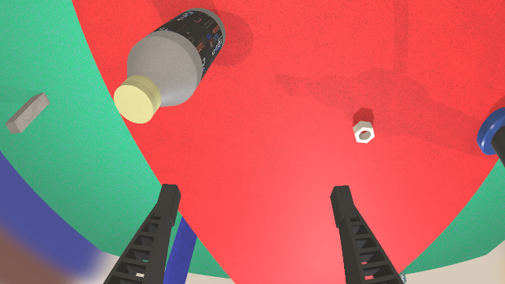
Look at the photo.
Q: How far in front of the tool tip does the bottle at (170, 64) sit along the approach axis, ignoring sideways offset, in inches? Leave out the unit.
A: 2.6
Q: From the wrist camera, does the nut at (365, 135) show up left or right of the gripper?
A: right
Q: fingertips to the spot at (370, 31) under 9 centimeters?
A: Nope
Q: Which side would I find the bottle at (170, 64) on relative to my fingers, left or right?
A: left
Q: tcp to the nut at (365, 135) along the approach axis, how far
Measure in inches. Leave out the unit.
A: 5.9
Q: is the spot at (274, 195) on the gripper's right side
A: Yep
